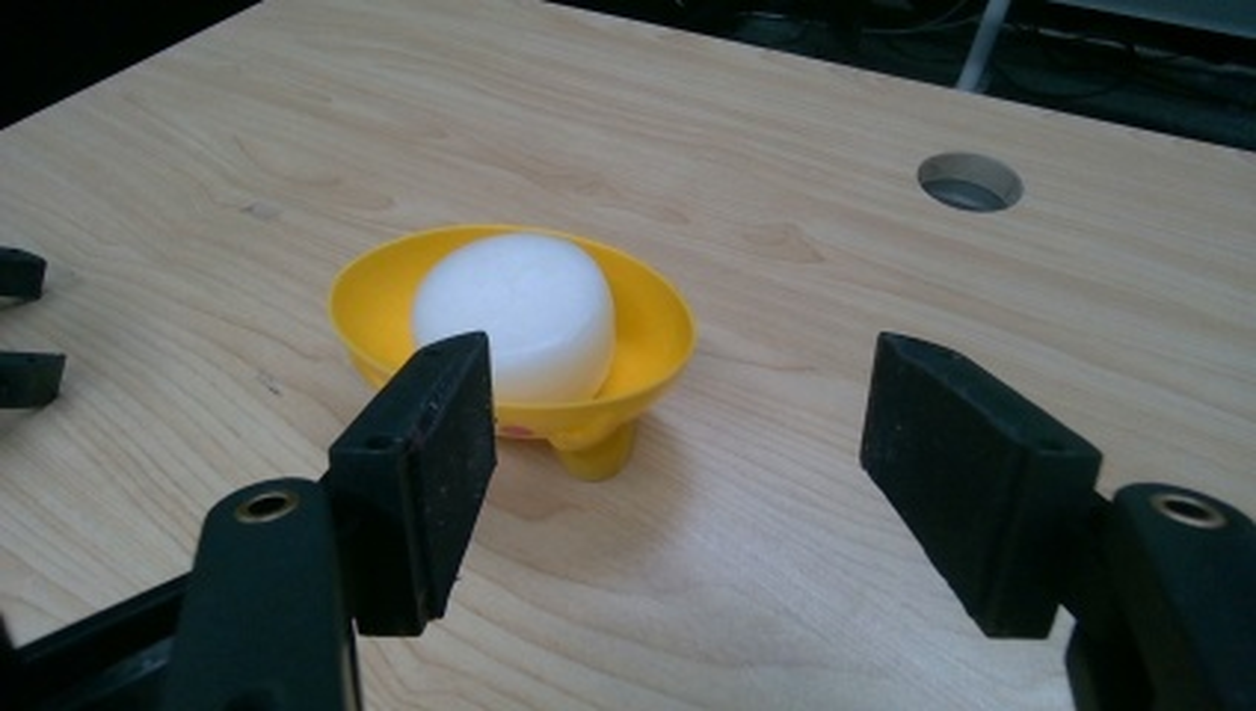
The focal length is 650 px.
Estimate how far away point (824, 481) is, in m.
0.225
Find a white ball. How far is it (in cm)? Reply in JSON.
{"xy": [516, 288], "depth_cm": 20.1}
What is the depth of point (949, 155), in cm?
34.3
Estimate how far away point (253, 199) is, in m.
0.354
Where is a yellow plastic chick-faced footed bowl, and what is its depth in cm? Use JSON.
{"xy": [588, 428], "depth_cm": 19.5}
